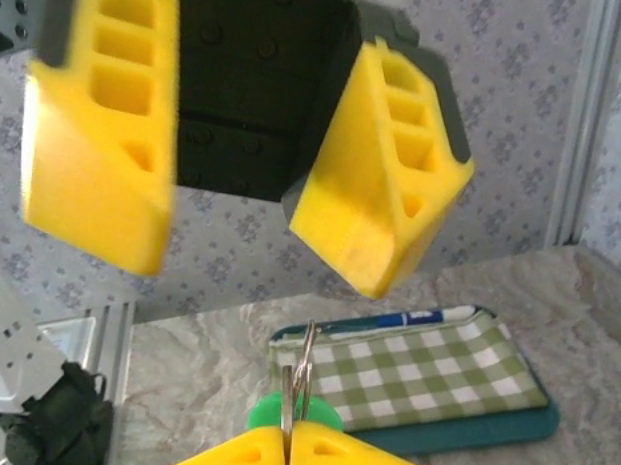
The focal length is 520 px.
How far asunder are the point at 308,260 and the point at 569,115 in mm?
456

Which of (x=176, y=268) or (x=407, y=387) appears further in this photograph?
(x=176, y=268)

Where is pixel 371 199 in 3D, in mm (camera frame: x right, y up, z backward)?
(13, 7, -114)

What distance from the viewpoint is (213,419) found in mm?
596

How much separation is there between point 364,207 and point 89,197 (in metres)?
0.06

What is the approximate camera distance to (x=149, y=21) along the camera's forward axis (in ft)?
0.36

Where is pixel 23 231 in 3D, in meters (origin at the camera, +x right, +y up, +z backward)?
(-0.411, 0.002, -0.718)

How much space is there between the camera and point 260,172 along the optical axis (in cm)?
16.9

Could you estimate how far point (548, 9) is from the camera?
0.73 m

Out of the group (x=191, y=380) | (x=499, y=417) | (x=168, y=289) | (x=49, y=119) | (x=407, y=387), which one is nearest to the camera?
(x=49, y=119)

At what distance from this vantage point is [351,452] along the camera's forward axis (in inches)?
3.02

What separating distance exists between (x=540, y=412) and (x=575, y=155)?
0.45 meters

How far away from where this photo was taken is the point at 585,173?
0.85m

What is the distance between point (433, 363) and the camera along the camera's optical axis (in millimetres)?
643

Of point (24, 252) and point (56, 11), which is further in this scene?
point (24, 252)

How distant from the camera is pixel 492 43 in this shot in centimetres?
73.9

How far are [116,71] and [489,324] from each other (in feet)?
2.17

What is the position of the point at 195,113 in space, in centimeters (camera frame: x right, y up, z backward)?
(-3.4, 3.5, -15.5)

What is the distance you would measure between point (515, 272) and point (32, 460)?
0.69 m

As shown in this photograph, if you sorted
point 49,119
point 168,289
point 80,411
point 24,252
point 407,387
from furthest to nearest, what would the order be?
point 168,289 > point 24,252 > point 407,387 > point 80,411 > point 49,119

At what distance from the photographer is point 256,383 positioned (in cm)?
64.3

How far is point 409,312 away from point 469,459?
0.723 feet

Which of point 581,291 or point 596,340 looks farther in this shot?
point 581,291
